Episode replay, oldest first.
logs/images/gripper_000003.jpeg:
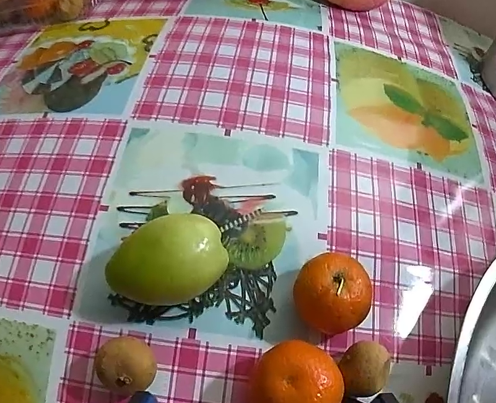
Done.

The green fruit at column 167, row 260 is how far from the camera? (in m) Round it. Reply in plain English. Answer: It's roughly 0.15 m from the lens.
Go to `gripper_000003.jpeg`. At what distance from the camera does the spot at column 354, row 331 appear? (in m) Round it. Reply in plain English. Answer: Approximately 0.18 m.
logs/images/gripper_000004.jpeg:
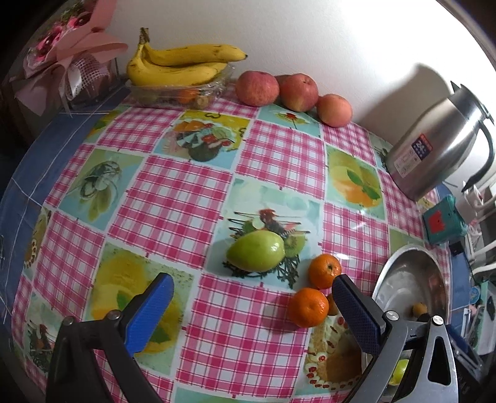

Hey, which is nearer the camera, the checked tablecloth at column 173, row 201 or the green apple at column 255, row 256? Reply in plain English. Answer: The green apple is nearer.
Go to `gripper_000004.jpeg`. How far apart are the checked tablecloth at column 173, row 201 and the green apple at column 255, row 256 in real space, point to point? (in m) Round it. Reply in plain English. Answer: It comes to 0.12 m.
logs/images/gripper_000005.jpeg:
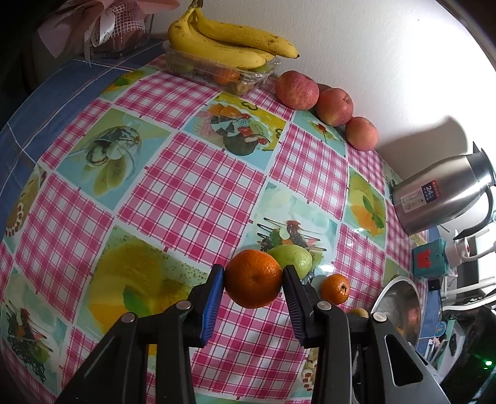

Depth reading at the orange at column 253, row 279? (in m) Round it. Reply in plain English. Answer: Around 0.11 m.
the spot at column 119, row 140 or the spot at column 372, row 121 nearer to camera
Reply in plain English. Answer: That would be the spot at column 119, row 140.
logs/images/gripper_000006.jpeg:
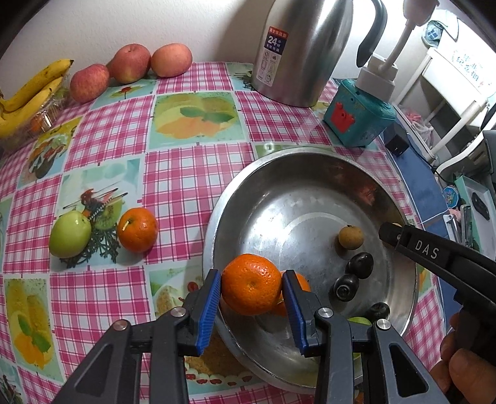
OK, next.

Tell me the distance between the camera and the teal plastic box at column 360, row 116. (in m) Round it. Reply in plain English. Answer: Approximately 0.22 m.
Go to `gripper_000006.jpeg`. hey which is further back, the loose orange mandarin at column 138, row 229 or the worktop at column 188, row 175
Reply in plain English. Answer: I'd go with the worktop.
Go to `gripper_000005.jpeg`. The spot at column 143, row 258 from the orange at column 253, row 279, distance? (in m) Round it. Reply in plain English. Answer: About 0.11 m, straight-line.
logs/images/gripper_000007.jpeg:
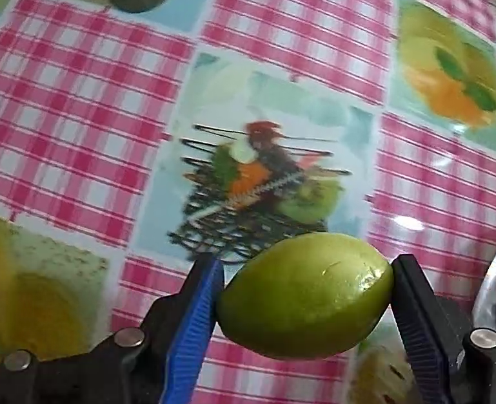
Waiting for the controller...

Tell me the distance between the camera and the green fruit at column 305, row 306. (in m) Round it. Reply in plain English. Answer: 0.10 m from the camera.
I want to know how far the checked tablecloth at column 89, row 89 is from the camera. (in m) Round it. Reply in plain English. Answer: Looks like 0.20 m.
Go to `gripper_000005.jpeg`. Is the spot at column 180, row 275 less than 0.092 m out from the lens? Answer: No.
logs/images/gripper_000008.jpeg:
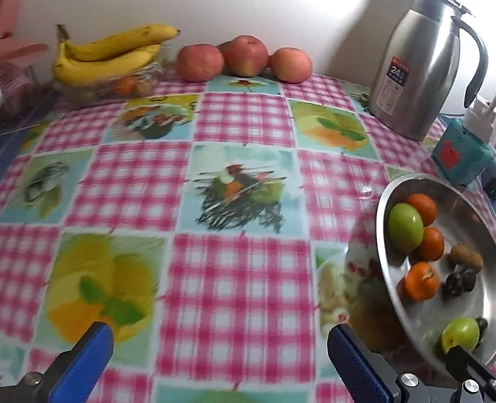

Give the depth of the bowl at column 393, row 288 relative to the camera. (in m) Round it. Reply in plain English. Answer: 0.18 m, roughly.
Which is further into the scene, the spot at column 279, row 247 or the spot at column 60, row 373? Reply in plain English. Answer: Farther: the spot at column 279, row 247
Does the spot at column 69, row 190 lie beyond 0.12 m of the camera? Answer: Yes.
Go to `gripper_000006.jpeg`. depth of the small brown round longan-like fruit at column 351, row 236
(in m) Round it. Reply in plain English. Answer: Maybe 0.17 m.
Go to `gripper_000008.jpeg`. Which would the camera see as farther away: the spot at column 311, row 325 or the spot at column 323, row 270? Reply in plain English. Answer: The farther one is the spot at column 323, row 270.
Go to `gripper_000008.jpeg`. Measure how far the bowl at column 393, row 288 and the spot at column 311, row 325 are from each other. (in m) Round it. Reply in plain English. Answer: Just about 0.07 m.
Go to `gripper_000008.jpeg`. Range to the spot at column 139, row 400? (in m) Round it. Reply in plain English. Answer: Maybe 0.13 m.
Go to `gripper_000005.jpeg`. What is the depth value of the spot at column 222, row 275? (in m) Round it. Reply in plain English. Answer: I'd estimate 0.11 m.
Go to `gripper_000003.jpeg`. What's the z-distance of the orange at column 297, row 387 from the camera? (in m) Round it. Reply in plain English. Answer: I'd say 0.13 m.
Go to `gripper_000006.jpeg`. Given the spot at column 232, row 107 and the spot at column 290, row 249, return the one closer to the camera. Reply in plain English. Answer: The spot at column 290, row 249 is closer.
